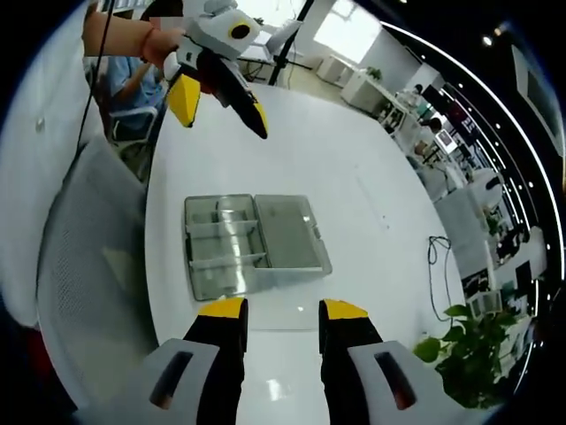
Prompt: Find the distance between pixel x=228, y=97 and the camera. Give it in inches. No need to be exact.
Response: 8

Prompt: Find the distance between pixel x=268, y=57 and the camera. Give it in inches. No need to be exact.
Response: 25

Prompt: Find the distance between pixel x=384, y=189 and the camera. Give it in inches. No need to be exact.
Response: 24

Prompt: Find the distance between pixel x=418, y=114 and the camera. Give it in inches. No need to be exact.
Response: 100

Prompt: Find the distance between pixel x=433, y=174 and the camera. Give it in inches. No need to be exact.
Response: 70

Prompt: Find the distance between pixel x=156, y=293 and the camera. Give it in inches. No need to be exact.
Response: 9

